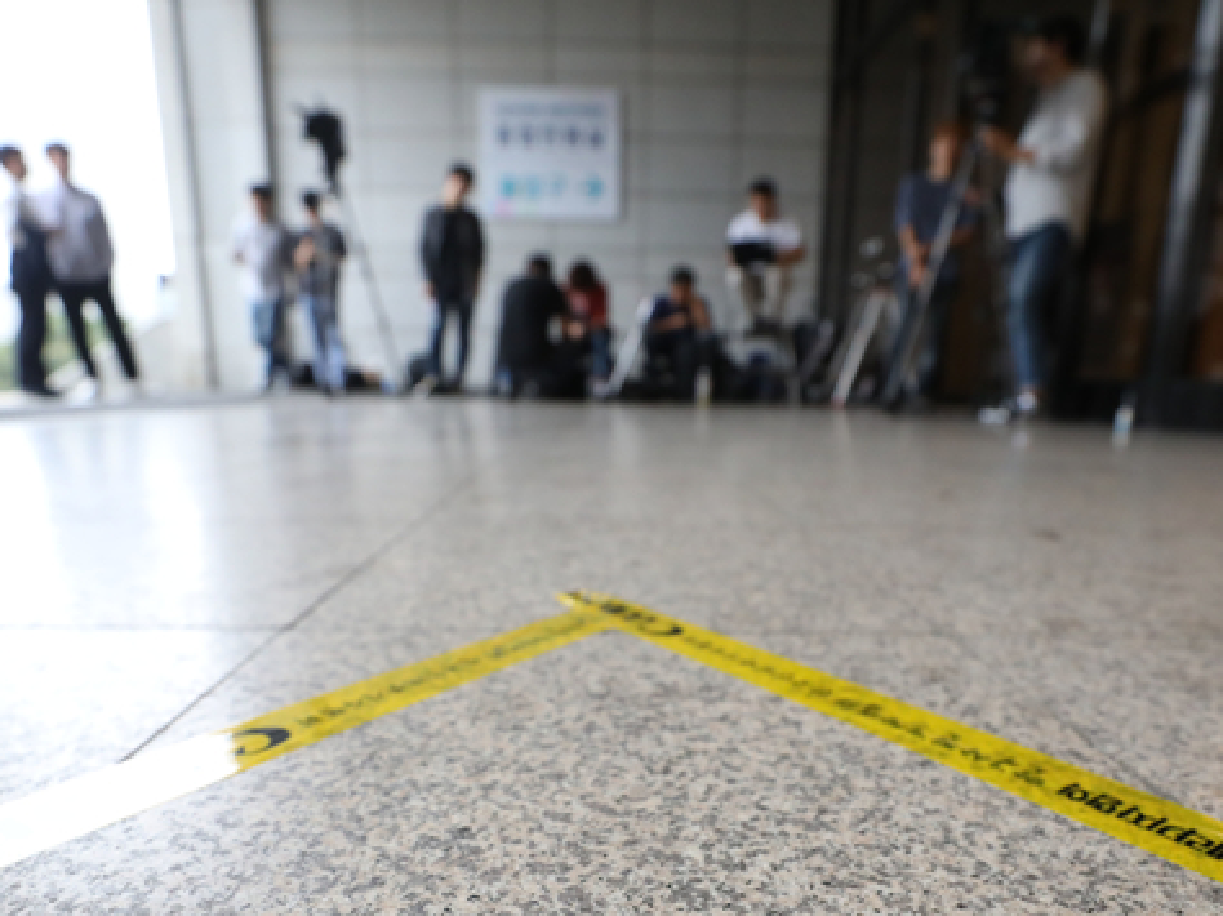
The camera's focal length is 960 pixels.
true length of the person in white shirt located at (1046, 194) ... 1.80 m
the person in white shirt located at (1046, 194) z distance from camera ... 4.34 m
